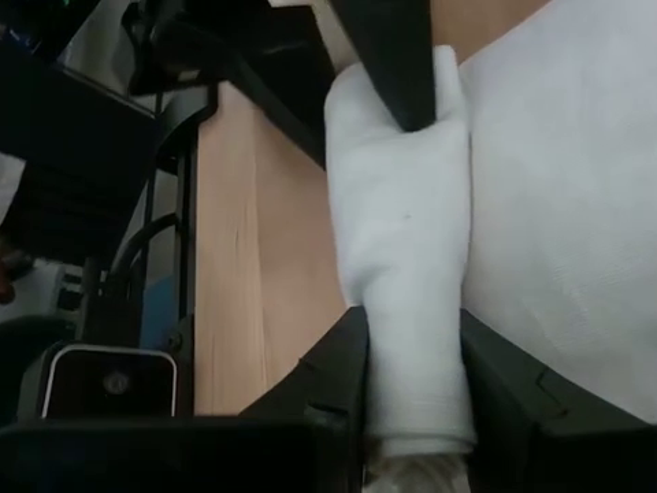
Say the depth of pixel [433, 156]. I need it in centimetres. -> It's 10.7 cm away.
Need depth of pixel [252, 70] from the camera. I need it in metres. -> Its depth is about 0.148 m.
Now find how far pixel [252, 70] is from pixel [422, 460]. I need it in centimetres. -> 12.6 cm
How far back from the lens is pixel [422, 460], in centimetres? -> It's roughly 7.6 cm from the lens.
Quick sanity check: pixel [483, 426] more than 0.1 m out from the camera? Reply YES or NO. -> NO
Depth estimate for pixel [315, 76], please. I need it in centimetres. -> It's about 15.7 cm away.
